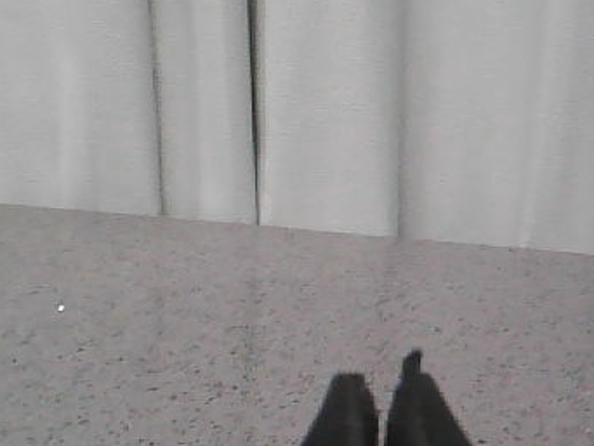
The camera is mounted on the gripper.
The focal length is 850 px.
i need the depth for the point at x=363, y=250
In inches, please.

It's about 23.8 in away.

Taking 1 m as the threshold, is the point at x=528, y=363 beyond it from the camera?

No.

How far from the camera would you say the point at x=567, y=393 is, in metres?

The point at x=567, y=393 sits about 0.415 m away.

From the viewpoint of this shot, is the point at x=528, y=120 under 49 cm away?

No.

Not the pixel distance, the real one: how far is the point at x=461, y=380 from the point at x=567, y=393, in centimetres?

About 5.2 cm, straight-line.

